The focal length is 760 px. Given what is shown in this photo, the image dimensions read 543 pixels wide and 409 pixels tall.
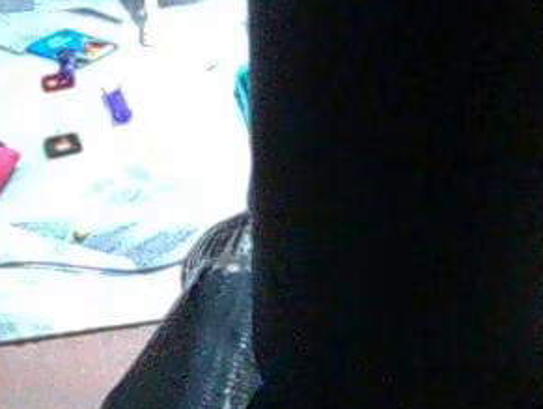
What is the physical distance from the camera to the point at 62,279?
1.272 metres

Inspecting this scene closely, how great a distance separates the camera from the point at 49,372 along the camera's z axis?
43.54 inches

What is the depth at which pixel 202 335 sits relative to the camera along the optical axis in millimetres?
68

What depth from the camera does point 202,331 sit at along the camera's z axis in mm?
68

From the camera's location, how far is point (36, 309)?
3.991 ft

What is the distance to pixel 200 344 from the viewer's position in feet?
0.219

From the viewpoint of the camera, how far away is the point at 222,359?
0.215ft

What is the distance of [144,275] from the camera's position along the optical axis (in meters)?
1.274

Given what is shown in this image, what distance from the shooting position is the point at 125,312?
1206 mm
